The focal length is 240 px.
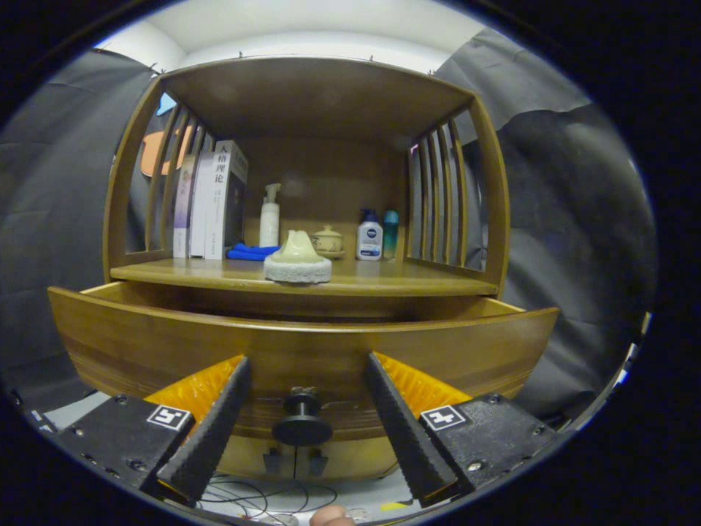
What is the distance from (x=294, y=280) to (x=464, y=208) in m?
0.326

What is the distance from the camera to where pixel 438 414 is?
6.9 cm

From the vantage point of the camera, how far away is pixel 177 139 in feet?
0.979

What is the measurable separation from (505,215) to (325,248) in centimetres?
36.2

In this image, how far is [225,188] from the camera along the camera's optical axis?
36.5cm

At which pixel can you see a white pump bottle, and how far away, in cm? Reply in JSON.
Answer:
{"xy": [270, 217], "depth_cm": 50.1}

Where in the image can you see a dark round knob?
(302, 420)

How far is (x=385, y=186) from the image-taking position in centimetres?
59.3

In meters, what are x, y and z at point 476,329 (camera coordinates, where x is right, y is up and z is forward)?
(0.103, -0.058, 0.161)

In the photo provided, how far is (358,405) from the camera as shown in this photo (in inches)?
5.80

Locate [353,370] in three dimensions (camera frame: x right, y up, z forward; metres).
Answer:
(0.004, -0.083, 0.144)

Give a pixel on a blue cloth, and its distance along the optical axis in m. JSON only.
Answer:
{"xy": [249, 252], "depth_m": 0.407}

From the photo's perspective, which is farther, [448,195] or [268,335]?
[448,195]

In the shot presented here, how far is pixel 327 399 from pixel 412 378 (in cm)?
7.1

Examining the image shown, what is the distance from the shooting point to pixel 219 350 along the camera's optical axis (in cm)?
12.6

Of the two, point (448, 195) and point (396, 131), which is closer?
point (448, 195)

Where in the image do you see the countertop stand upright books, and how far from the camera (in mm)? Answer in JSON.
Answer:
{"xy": [211, 201], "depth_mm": 363}

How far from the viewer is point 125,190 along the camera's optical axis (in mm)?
190

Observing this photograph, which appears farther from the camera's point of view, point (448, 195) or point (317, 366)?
point (448, 195)

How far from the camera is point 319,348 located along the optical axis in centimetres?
13.8

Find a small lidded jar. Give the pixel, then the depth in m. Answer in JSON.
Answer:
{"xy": [326, 239], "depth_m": 0.498}

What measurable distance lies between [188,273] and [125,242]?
12.9 centimetres
